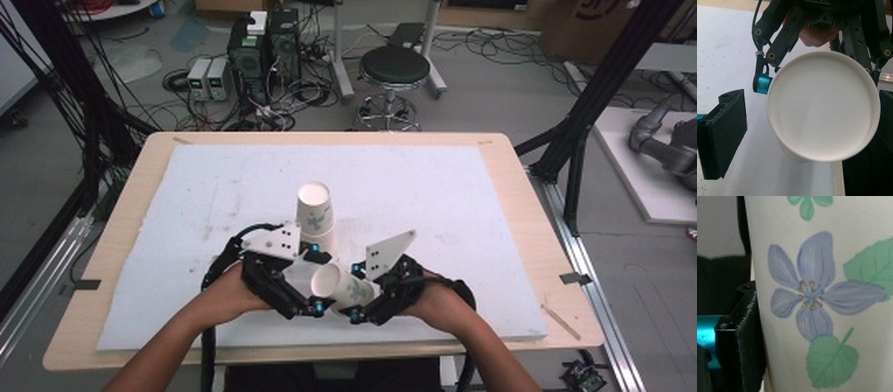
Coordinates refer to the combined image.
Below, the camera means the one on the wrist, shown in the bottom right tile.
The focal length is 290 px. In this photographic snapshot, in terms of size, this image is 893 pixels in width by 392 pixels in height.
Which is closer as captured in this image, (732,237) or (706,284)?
(706,284)

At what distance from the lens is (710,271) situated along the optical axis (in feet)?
1.202

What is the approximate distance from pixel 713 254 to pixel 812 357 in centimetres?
102.4

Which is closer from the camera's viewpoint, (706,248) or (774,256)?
(774,256)

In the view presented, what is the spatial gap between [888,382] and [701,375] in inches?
1.94

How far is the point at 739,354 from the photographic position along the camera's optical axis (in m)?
0.082

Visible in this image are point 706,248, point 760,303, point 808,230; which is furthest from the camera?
point 706,248

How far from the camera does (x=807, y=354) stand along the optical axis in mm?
78

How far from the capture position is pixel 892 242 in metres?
0.064

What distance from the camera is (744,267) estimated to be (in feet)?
1.204

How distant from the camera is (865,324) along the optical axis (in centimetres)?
7.1

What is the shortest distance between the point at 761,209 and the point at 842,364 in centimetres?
4.5

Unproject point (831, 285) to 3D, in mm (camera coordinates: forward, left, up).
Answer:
(69, -9, 2)

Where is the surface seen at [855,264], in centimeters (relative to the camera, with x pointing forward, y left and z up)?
(6.6, -1.4, 0.7)

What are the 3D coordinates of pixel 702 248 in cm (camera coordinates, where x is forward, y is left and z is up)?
(106.6, 32.5, 15.9)

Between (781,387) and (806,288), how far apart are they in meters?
0.037

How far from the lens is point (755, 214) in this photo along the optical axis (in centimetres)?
7.5

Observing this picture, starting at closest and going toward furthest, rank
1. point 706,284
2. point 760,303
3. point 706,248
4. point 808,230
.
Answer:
point 808,230
point 760,303
point 706,284
point 706,248

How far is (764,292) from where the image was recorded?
8.2 centimetres

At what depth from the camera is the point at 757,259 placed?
80 mm

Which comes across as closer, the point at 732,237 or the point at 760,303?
the point at 760,303

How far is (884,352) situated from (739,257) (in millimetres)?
329

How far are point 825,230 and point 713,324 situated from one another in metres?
0.044
